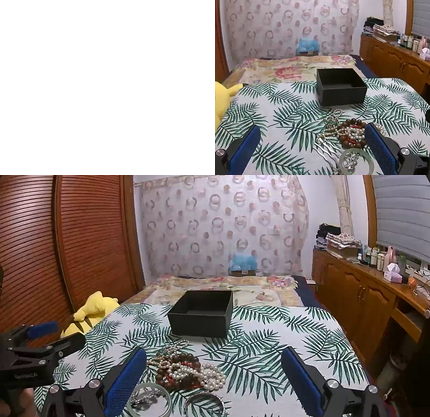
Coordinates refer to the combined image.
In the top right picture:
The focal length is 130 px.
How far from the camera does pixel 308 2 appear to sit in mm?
1782

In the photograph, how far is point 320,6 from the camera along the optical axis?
1861 mm

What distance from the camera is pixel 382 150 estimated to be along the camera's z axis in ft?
0.252

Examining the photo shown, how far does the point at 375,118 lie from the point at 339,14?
2.117 m

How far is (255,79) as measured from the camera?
1042 mm

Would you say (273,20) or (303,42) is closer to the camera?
(273,20)

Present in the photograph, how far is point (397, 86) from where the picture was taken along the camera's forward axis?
46.6cm

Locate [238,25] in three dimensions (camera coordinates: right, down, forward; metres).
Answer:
(-1.385, -1.065, 1.656)

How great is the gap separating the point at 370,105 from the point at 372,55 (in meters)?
1.842

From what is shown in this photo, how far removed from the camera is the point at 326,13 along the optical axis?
1.929m

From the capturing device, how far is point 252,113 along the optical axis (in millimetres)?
313

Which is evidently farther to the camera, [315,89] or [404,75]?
[404,75]

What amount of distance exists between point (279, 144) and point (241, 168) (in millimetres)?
195

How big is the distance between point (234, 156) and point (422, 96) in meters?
1.573

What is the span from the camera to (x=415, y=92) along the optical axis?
43.4 cm

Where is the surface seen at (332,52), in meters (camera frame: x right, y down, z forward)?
(0.194, -0.631, 2.273)

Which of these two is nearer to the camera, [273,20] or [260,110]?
[260,110]
